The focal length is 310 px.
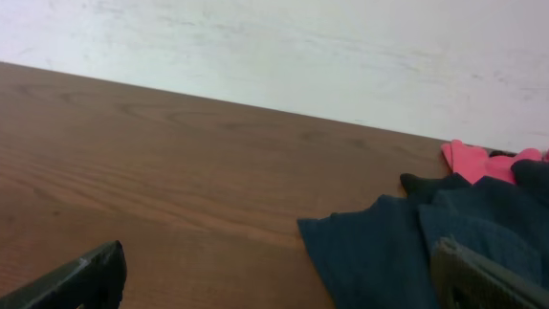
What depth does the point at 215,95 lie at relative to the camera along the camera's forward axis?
0.626m

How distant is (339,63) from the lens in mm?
559

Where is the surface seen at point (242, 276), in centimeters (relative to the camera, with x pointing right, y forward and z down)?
(-3.0, 29.2, 11.5)

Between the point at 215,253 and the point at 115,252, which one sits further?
the point at 215,253

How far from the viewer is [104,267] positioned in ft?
0.278

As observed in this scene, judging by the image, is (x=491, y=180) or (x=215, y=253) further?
(x=491, y=180)

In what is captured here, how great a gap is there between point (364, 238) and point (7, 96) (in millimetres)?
628

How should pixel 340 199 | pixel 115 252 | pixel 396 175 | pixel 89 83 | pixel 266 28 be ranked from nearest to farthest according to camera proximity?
pixel 115 252 < pixel 340 199 < pixel 396 175 < pixel 266 28 < pixel 89 83

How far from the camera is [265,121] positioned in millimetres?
576

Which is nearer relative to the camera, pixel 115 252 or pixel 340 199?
pixel 115 252

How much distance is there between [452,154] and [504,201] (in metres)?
0.163

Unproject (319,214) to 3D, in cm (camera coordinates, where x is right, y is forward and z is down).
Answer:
(5.6, 37.9, 7.3)

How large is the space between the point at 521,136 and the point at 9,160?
0.818 metres

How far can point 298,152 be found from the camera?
499 millimetres

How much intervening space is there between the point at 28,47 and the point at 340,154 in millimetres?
673

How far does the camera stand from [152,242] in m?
0.311

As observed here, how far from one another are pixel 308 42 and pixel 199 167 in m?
0.298

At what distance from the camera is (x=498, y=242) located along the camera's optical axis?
0.305 m

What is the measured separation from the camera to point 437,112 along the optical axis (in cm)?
57.4

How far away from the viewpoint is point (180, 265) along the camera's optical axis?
293mm

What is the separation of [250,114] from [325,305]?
395mm

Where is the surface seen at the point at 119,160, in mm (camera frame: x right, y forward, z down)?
(-211, 421, 8)

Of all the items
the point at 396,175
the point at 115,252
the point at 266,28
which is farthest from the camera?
the point at 266,28
